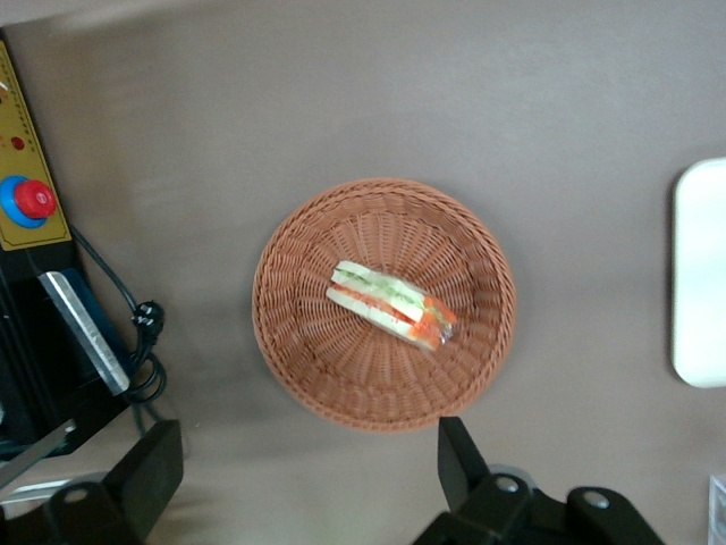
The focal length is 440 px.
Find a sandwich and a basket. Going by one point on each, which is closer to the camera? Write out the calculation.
Sandwich: pixel (391, 303), depth ≈ 43.7 cm
Basket: pixel (295, 341), depth ≈ 54.1 cm
Depths: 43.7 < 54.1
Closer: sandwich
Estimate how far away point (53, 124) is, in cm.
52.8
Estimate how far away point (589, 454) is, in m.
0.570
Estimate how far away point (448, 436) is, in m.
0.132
